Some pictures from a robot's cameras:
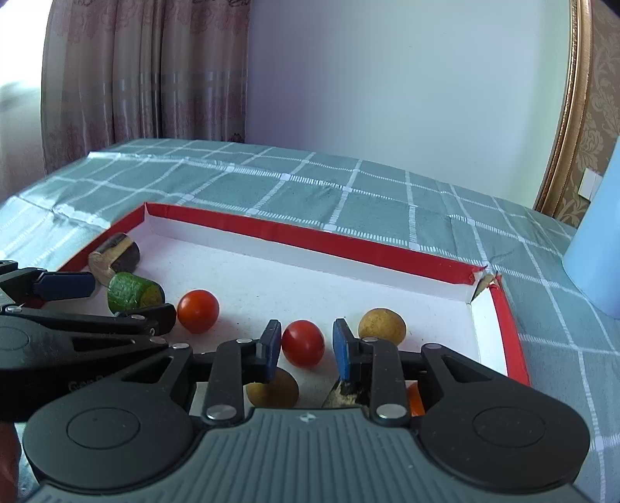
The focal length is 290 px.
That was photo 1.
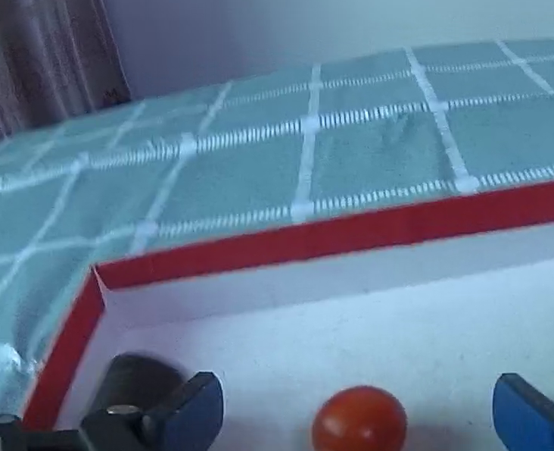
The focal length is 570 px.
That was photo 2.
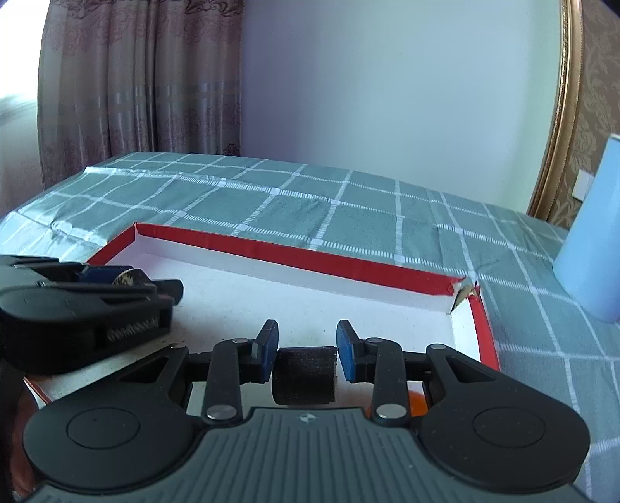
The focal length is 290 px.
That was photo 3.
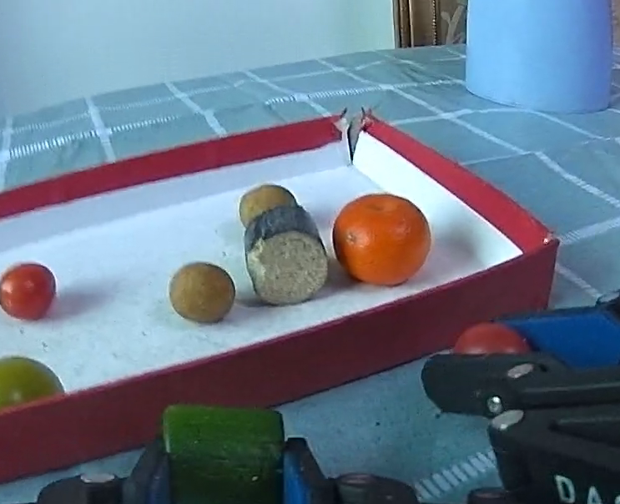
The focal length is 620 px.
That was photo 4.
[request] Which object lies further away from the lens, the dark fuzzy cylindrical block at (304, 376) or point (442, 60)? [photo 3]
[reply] point (442, 60)
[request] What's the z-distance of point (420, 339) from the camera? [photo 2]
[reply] 19.6 cm
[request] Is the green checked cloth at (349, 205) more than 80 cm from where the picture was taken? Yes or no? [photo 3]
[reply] no
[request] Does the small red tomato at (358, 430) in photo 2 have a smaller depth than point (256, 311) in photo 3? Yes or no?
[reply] yes
